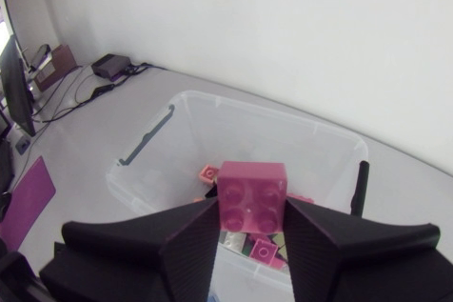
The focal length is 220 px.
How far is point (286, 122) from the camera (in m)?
0.274
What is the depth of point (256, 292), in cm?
28.0
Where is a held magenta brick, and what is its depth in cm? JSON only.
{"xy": [254, 190], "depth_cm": 9.4}
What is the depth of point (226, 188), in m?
0.095
